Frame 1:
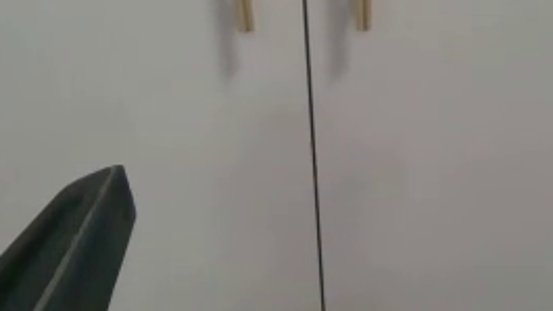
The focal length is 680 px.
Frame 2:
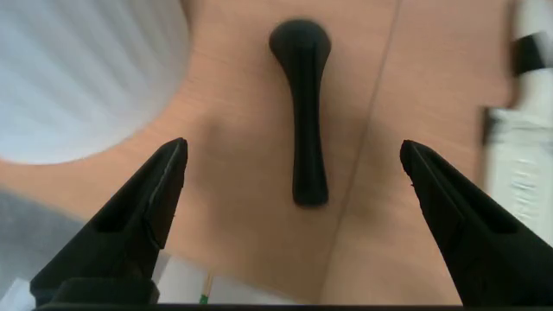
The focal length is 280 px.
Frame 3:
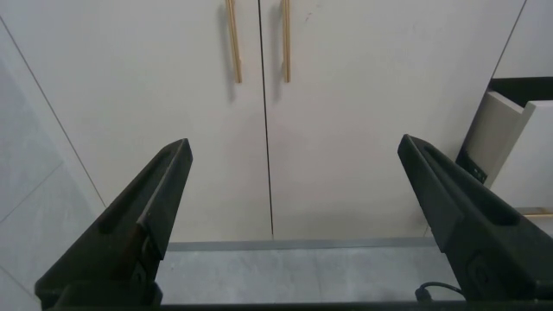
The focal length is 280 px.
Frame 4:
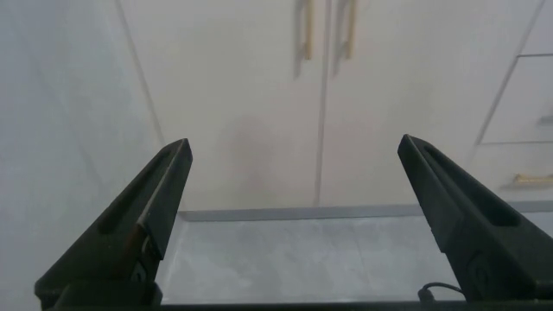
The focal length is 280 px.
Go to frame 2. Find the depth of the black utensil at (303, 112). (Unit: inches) 8.0 inches
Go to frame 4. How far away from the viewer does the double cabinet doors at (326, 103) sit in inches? 25.4 inches
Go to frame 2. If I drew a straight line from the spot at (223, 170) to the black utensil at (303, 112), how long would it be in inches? 2.7 inches
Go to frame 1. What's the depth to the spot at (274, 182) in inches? 22.3 inches
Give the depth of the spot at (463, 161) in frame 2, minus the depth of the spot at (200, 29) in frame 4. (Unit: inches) -13.6 inches
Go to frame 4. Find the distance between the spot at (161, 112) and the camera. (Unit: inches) 25.7 inches
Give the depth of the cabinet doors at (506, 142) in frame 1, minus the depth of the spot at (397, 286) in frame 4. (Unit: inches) -8.9 inches
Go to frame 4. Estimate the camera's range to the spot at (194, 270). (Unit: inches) 31.9 inches
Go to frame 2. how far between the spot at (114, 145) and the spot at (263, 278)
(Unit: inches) 5.3 inches
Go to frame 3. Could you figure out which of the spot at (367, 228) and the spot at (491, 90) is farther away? the spot at (367, 228)
